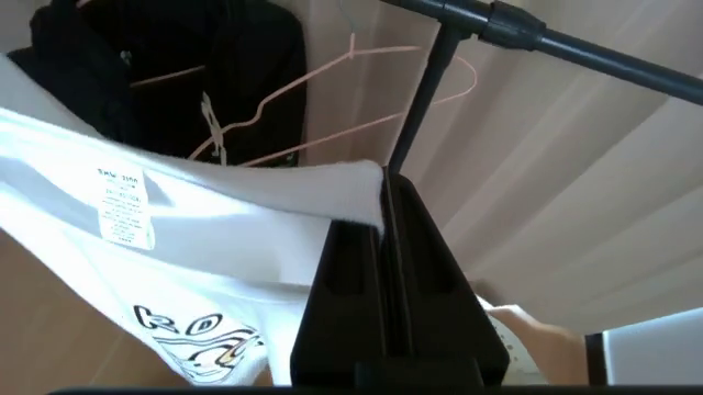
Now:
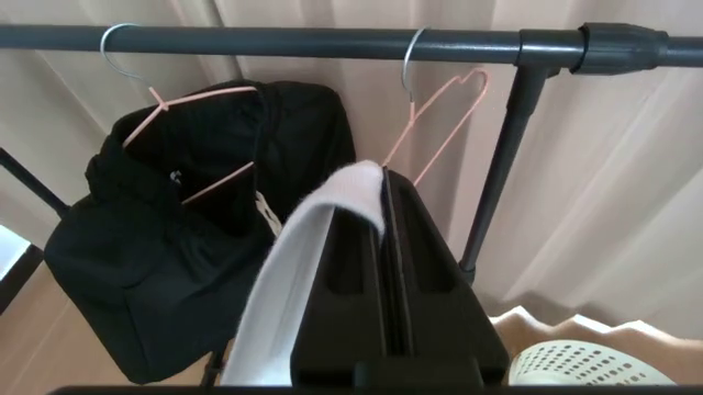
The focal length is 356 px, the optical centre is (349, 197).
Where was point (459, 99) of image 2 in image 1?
[409, 61]
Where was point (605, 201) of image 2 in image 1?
[510, 187]
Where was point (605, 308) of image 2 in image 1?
[493, 288]
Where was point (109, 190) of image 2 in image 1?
[54, 46]
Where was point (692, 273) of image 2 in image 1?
[562, 266]
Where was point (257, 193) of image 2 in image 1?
[204, 94]
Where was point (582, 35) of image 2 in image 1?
[490, 8]
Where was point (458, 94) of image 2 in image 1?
[409, 56]
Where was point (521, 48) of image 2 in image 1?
[444, 6]
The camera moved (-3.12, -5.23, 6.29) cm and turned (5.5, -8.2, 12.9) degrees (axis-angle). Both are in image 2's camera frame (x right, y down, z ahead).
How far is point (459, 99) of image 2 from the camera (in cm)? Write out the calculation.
Same point in image 1: (409, 61)
Lens distortion: small
Without the rotation = (409, 61) rotated by (-5.5, 8.2, -12.9) degrees = (431, 80)
Parallax in x = 431 - 459 = -28 px
Pixels from centre = 431 - 349 = 82 px
Depth = (focal length * move right - pixels from centre * move ahead) / parallax = (356 * (-3.12) - 82 * 6.29) / (-28) = (-1110.72 - 515.78) / (-28) = -1626.5 / (-28) = 58.1 cm
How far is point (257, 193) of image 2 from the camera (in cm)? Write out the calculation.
Same point in image 1: (204, 94)
Lens distortion: small
Without the rotation = (204, 94) rotated by (-5.5, 8.2, -12.9) degrees = (248, 161)
Parallax in y = 161 - 193 = -32 px
Pixels from centre = 161 - 197 = -36 px
Depth = (focal length * move down - pixels from centre * move ahead) / parallax = (356 * (-5.23) - (-36) * 6.29) / (-32) = (-1861.88 - (-226.44)) / (-32) = -1635.44 / (-32) = 51.1 cm
